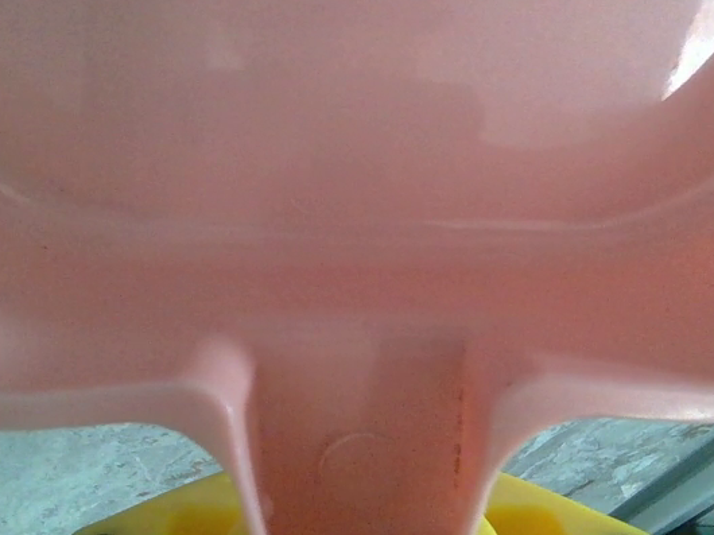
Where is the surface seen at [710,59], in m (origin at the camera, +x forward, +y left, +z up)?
(0.073, -0.049, 0.029)

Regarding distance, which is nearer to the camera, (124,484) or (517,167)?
(517,167)

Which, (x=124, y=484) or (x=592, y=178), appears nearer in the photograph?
(x=592, y=178)

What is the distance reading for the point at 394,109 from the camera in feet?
0.239

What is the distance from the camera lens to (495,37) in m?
0.070

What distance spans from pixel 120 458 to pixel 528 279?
0.138 meters

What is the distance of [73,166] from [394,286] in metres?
0.049

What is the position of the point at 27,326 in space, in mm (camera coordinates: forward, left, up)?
(55, 35, -6)

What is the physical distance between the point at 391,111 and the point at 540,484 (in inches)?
6.75

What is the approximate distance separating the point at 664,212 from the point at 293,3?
58 mm

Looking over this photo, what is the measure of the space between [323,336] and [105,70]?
0.160 feet

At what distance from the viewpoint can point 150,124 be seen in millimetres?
73

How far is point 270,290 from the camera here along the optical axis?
63 mm

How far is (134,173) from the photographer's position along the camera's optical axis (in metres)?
0.075

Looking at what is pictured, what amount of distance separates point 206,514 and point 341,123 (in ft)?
0.181

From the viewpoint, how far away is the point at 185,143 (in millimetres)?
74

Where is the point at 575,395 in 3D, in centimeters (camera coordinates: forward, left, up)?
(4.6, -1.9, -1.1)

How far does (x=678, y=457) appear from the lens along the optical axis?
0.637 feet

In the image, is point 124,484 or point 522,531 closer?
point 522,531

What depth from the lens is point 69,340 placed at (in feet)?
0.171

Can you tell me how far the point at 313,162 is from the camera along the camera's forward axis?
7.5cm
